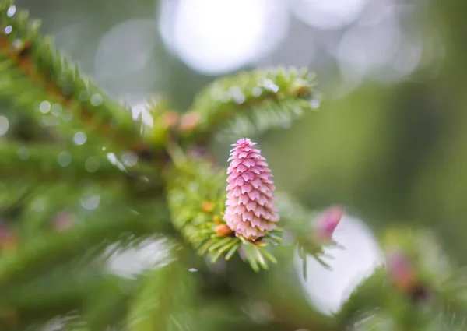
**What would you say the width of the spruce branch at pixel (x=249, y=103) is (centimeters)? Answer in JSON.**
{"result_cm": 2.7}

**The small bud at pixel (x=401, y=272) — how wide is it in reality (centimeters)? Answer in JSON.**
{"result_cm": 1.2}

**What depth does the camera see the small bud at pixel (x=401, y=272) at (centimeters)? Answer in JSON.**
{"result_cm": 31.7}

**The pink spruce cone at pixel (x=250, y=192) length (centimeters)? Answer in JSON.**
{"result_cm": 3.3}

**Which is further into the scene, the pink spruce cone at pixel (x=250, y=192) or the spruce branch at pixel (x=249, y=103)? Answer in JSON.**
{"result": "spruce branch"}

